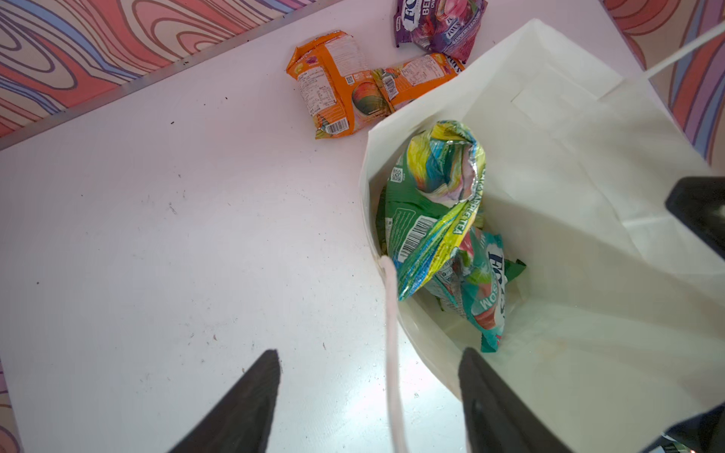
grip width for the orange pouch at x=343, y=98: 11.1 cm
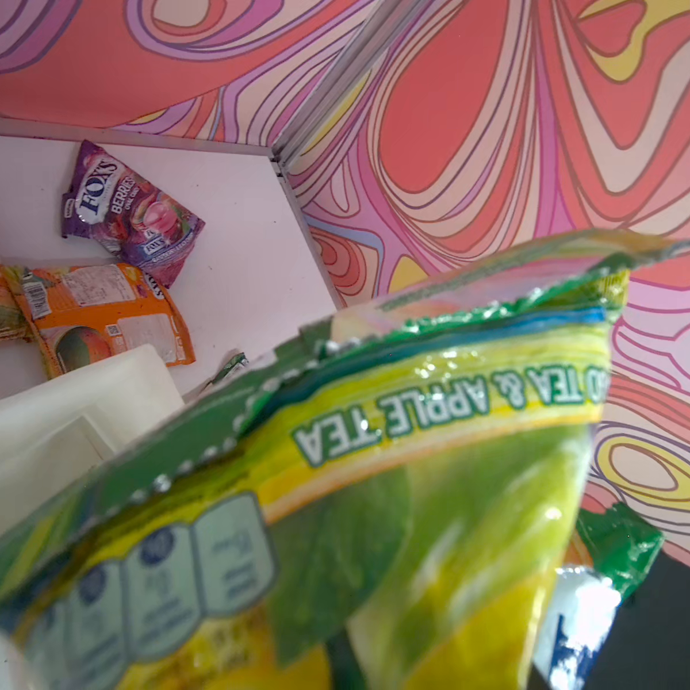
grip width for the purple pouch at x=118, y=211: 9.7 cm
